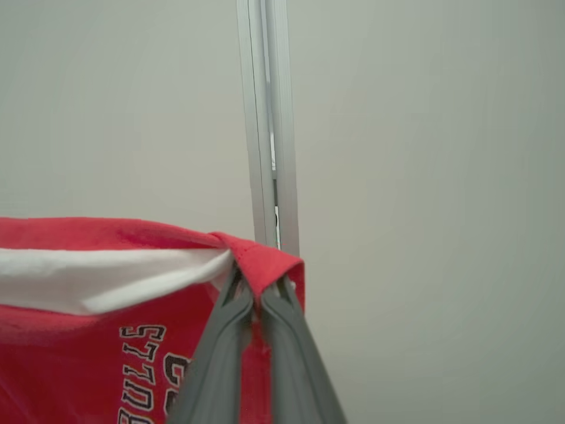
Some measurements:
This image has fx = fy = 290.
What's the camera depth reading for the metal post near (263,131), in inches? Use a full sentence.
The photo places the metal post near (263,131) at a depth of 18.2 inches.
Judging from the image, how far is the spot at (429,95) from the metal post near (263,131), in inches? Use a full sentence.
A string stretched from the spot at (429,95) to the metal post near (263,131) would measure 9.1 inches.
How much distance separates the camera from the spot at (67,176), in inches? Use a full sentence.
The spot at (67,176) is at a depth of 20.9 inches.
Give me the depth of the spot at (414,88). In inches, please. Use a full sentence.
The spot at (414,88) lies at roughly 16.6 inches from the camera.
